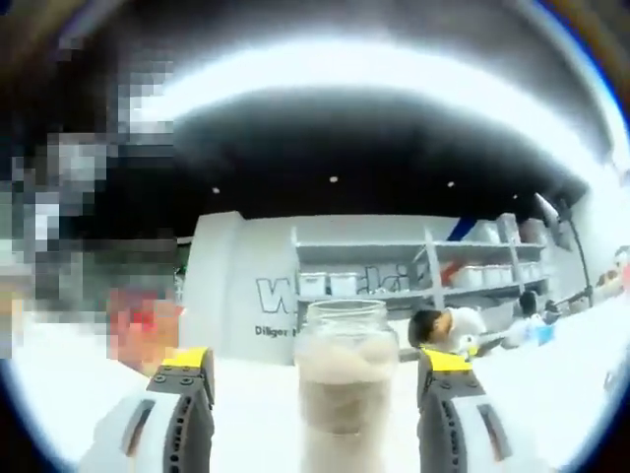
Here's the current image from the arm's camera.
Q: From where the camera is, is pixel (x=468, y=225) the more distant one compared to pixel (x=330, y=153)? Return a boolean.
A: true
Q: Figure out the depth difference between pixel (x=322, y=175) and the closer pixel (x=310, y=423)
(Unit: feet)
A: 7.1
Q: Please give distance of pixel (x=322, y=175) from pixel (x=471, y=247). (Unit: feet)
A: 6.6
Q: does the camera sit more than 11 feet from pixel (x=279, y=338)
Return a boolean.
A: false
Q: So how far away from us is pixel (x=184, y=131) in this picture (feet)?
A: 4.9
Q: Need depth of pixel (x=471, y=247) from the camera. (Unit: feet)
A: 6.6
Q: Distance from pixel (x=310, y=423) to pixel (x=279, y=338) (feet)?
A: 8.0
